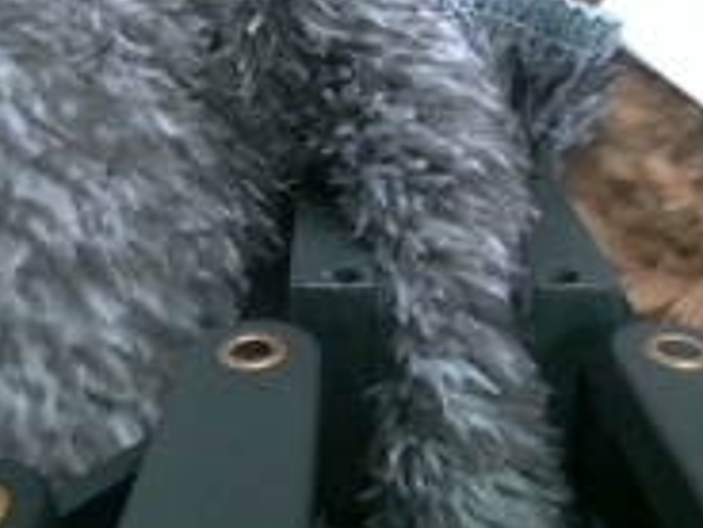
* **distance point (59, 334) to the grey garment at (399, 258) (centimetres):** 3.9
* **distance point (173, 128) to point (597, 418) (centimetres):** 6.1
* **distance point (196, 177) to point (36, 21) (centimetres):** 2.7
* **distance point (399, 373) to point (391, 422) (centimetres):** 0.5
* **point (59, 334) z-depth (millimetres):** 93
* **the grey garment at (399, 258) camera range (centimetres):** 8.7
